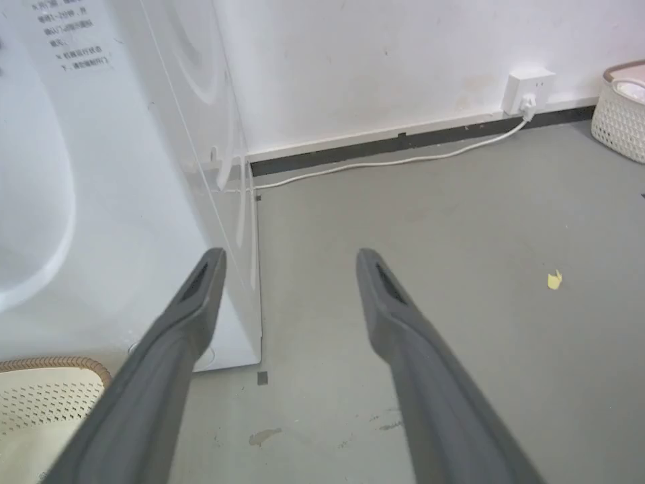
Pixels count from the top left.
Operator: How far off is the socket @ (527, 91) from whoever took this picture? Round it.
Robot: around 81 cm
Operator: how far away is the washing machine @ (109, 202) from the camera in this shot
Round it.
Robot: around 25 cm
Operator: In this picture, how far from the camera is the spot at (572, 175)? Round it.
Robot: around 78 cm
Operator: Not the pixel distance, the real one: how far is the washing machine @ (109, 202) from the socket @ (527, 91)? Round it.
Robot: around 92 cm
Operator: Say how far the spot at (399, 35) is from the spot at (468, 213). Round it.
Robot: around 40 cm
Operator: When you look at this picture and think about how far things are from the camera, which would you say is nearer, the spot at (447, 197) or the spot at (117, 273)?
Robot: the spot at (117, 273)
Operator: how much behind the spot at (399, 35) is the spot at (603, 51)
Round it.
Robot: around 11 cm
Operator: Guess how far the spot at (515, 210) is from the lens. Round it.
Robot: around 71 cm
